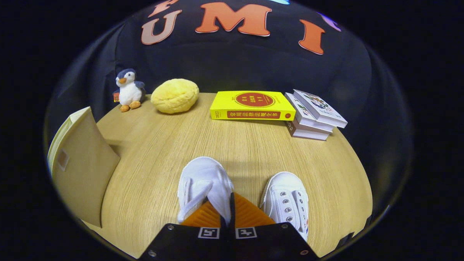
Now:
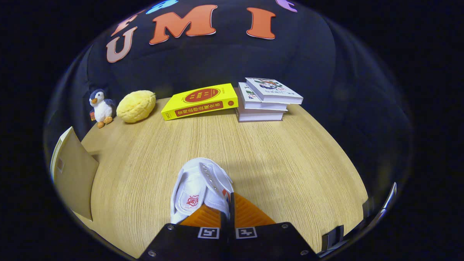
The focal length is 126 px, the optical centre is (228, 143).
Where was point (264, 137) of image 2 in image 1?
[315, 156]
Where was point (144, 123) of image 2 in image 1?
[184, 117]
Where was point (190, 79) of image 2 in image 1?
[234, 78]
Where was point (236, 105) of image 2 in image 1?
[291, 118]
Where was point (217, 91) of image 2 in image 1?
[271, 99]
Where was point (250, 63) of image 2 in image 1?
[298, 74]
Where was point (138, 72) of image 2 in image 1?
[176, 59]
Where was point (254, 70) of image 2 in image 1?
[298, 82]
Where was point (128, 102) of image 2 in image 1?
[170, 90]
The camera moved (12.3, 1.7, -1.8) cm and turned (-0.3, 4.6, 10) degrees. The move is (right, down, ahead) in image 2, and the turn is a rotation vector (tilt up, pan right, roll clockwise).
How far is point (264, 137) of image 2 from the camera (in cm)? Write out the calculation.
Match in image 1: (315, 156)
Lens distortion: too large to triangulate
Depth ≈ 32.3 cm
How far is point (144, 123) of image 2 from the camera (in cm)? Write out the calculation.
Match in image 1: (184, 117)
Lens distortion: too large to triangulate
Depth ≈ 37.9 cm
